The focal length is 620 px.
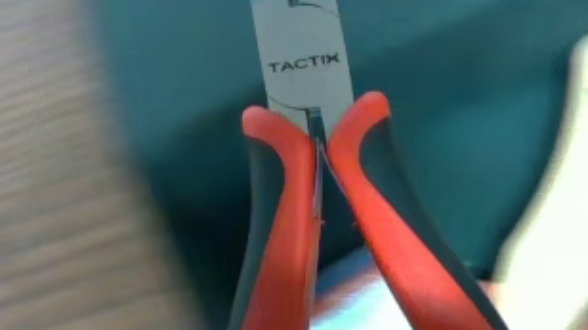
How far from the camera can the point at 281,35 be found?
0.316 ft

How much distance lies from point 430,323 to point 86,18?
254mm

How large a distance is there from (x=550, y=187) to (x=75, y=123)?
0.193 m

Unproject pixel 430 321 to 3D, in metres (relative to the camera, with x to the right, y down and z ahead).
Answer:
(0.018, 0.021, 0.081)

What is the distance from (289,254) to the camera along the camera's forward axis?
0.282 ft

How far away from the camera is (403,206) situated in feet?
0.278

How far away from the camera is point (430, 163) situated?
242 millimetres

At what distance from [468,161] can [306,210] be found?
16.7cm

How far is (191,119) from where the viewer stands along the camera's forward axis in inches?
7.02

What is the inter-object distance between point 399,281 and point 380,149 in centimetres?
1.9

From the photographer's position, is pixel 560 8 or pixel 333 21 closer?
pixel 333 21

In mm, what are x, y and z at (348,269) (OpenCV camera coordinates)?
(19, 36, 214)

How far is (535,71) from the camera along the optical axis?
24.2 centimetres

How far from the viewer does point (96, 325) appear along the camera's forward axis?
0.244 metres

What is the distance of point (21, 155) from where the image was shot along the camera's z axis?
275mm

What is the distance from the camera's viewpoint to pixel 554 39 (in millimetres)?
222

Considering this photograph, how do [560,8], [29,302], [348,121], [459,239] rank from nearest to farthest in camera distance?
[348,121] → [560,8] → [459,239] → [29,302]

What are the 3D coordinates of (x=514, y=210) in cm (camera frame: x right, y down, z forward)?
(8.5, 1.7, 23.0)

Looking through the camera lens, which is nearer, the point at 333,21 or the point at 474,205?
the point at 333,21

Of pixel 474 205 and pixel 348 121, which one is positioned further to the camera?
pixel 474 205

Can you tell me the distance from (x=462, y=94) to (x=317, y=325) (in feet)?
0.341

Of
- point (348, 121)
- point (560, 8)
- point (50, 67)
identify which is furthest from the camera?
point (50, 67)
